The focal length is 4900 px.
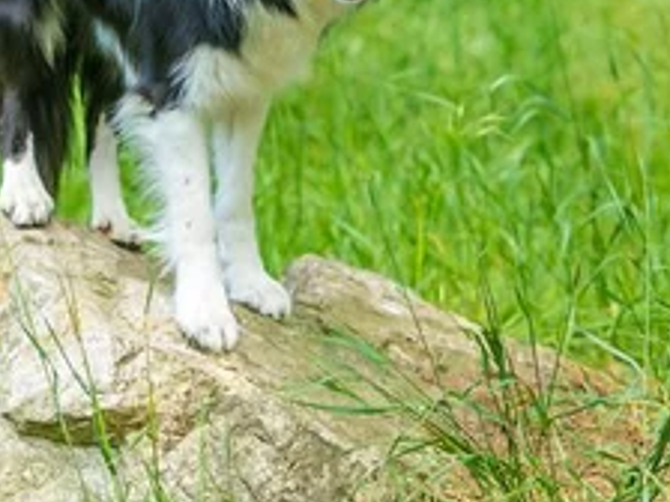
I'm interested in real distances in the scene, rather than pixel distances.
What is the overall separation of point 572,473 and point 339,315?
1233 mm

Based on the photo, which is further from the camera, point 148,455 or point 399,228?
point 399,228

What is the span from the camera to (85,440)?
9830 mm

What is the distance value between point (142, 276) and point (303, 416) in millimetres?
772

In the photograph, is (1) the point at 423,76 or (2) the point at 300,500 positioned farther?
(1) the point at 423,76

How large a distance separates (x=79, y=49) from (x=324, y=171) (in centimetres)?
230

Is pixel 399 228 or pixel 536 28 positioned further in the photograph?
pixel 536 28

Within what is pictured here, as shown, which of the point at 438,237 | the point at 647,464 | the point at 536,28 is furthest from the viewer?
the point at 536,28

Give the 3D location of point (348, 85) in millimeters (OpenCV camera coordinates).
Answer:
(39, -480, 14157)

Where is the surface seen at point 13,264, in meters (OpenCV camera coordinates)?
(-0.66, 0.03, 10.12)

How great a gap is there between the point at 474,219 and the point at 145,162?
7.59ft

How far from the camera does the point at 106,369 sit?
9780mm

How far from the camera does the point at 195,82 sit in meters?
9.95

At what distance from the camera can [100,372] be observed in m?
9.77

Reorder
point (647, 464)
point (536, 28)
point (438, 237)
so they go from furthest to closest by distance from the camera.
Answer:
point (536, 28) > point (438, 237) > point (647, 464)

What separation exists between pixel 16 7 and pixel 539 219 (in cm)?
187

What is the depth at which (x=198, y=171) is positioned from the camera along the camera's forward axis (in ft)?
32.9

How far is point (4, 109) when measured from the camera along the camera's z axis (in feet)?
35.9

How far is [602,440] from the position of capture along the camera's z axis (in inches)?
410

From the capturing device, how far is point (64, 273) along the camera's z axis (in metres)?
10.1

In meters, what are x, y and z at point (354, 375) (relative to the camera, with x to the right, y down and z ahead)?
(0.04, 0.25, 9.90)

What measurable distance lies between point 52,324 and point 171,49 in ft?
2.01

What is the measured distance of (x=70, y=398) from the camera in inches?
383
